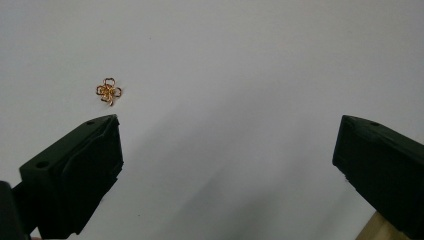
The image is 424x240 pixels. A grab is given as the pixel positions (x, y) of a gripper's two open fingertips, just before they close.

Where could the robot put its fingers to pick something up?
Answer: [[88, 91], [126, 93]]

